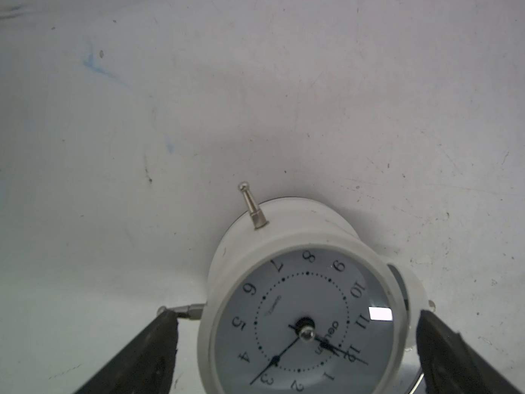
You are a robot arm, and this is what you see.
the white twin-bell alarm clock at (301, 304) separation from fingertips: 8 mm
